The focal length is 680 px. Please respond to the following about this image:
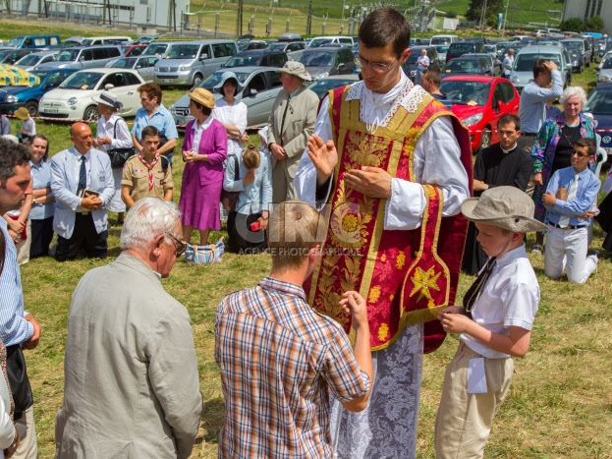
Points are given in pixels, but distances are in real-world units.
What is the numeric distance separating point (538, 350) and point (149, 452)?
408 centimetres

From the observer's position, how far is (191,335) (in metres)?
2.63

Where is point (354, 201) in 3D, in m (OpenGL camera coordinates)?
(0.24, 0.14, -3.40)

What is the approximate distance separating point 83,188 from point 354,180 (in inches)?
220

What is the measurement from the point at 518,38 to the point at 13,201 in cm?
5714

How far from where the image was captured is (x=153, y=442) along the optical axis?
2.63 m

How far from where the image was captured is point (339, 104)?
3504mm

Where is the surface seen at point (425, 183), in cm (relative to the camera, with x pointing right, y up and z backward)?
(59, 23, -339)

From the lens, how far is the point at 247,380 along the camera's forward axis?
244 cm

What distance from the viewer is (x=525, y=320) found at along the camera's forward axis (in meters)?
3.04

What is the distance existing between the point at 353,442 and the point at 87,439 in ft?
4.38

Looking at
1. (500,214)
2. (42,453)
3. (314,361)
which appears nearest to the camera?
(314,361)

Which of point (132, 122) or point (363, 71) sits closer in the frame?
point (363, 71)

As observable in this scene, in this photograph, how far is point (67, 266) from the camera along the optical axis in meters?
8.05

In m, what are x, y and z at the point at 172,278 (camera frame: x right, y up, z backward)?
(-1.46, -0.54, -7.47)

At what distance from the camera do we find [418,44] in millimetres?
37704

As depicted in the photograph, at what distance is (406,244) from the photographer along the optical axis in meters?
3.40

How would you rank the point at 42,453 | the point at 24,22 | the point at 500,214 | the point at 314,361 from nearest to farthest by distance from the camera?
the point at 314,361 → the point at 500,214 → the point at 42,453 → the point at 24,22

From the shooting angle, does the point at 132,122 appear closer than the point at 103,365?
No

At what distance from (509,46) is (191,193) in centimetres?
3537

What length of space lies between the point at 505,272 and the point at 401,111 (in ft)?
2.97

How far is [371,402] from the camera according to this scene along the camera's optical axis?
3.40m

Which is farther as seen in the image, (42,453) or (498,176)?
(498,176)
